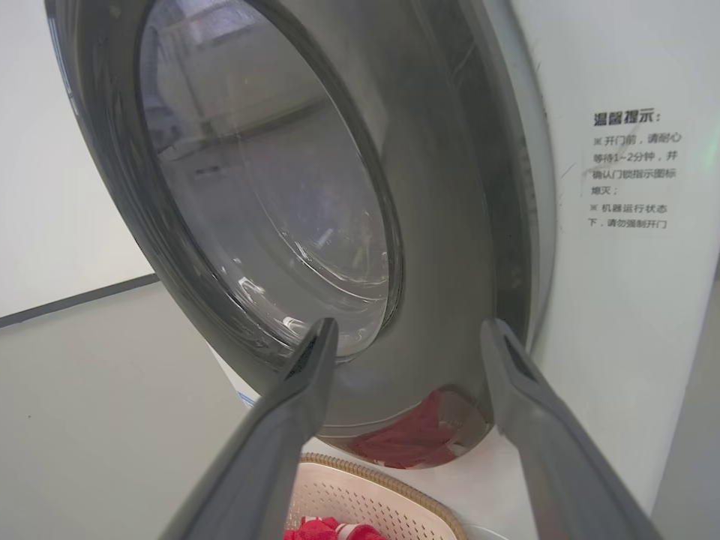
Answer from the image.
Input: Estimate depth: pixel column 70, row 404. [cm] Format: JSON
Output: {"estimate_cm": 88.2}
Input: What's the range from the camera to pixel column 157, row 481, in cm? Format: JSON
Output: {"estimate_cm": 63.7}
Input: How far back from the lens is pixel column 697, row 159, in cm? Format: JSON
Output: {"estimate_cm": 10.9}
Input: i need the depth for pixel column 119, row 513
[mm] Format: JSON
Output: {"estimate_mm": 599}
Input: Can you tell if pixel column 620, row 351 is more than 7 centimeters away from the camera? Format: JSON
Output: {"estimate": true}
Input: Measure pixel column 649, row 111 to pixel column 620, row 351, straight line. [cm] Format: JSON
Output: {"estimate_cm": 10.4}
